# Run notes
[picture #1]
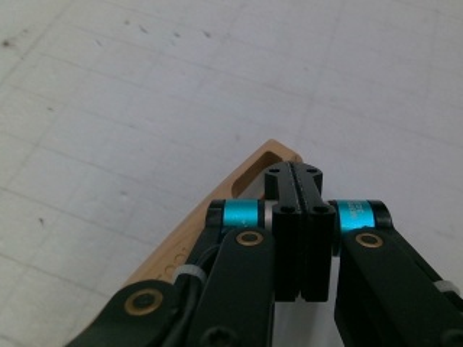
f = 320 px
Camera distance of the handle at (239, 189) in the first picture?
104 millimeters

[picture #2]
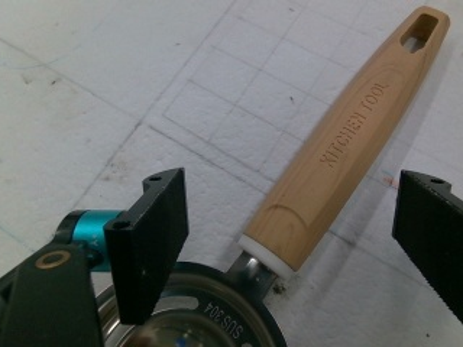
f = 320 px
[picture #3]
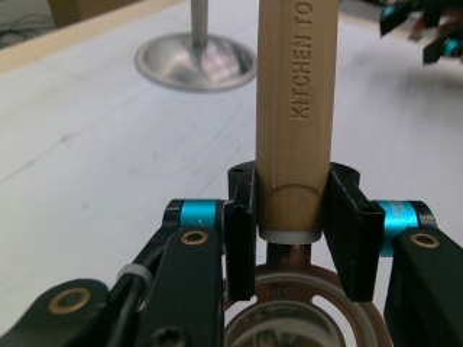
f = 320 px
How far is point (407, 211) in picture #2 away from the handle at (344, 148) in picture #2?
28 millimeters

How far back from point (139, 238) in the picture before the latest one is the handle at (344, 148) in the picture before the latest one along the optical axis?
32 millimeters

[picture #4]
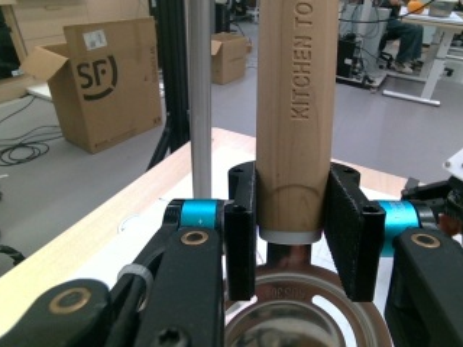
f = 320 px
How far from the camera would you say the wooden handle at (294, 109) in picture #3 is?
89 millimeters

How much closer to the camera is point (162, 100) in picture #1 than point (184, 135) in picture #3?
153 millimeters

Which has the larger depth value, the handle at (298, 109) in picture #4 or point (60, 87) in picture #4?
Point (60, 87) in picture #4

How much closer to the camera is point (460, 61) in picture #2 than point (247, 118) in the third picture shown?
191 millimeters

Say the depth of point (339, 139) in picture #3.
300 millimeters

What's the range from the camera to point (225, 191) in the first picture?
107 millimeters

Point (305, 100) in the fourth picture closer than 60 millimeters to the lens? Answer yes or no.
No

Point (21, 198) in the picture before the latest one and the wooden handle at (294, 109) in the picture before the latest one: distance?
216 millimeters

